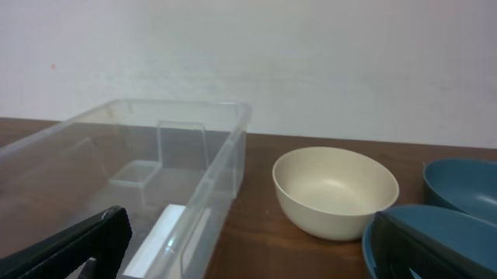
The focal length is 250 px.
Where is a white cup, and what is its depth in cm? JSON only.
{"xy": [337, 186], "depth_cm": 41.9}
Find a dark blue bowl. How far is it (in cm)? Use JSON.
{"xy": [460, 178], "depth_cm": 38.9}
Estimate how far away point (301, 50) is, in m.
0.54
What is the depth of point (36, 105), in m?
0.77
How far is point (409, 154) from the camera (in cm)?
52.2
